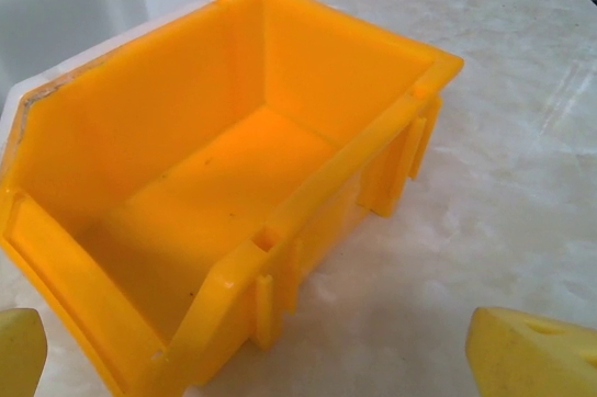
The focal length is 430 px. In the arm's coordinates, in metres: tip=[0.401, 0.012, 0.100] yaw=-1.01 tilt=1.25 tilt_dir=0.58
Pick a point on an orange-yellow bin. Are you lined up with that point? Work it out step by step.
Orange-yellow bin: at (68, 151)
Going straight down, the gripper lands: below the picture
Gap right in the picture ≈ -0.083 m
Gap up in the picture ≈ 0.097 m
Picture right, in the arm's axes = (cos(yaw), sin(yaw)) = (cos(-1.01), sin(-1.01)) = (0.532, -0.847)
Picture up, in the arm's axes = (-sin(yaw), cos(yaw)) = (0.847, 0.532)
Move = gap right × picture right + gap up × picture up = -0.083 × (0.532, -0.847) + 0.097 × (0.847, 0.532) = (0.038, 0.122) m
Goal = tip + move = (0.401, 0.012) + (0.038, 0.122) = (0.439, 0.134) m
Length of the move = √(0.038² + 0.122²) = 0.128 m
Lined up (within 0.02 m)? 0.128 ≥ 0.02, so no
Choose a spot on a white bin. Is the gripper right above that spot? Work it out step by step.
White bin: at (35, 19)
Going straight down, the gripper lands: below the picture
Gap right in the picture ≈ -0.132 m
Gap up in the picture ≈ 0.205 m
Picture right, in the arm's axes = (cos(yaw), sin(yaw)) = (cos(-1.01), sin(-1.01)) = (0.532, -0.847)
Picture up, in the arm's axes = (-sin(yaw), cos(yaw)) = (0.847, 0.532)
Move = gap right × picture right + gap up × picture up = -0.132 × (0.532, -0.847) + 0.205 × (0.847, 0.532) = (0.103, 0.221) m
Goal = tip + move = (0.401, 0.012) + (0.103, 0.221) = (0.504, 0.233) m
Length of the move = √(0.103² + 0.221²) = 0.244 m
Lined up (within 0.02 m)? 0.244 ≥ 0.02, so no
